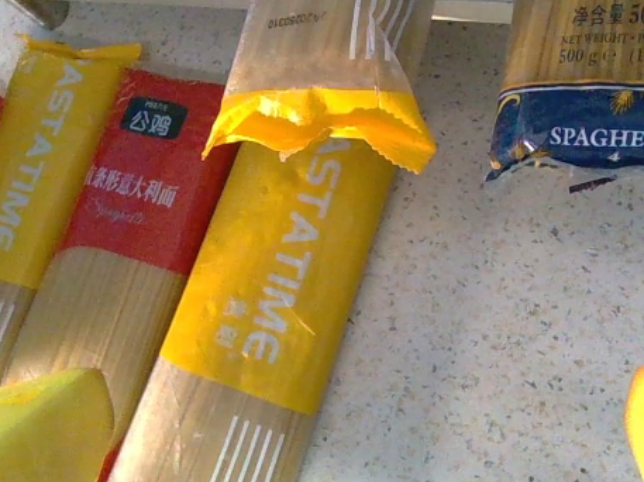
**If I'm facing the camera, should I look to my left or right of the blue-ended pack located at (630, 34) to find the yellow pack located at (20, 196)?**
right

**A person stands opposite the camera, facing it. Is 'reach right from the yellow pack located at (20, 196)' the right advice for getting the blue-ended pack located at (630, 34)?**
no

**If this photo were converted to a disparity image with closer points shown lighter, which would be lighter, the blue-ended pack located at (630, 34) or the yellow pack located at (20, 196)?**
the blue-ended pack

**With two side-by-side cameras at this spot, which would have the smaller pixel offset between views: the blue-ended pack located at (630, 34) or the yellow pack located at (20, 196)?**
the yellow pack

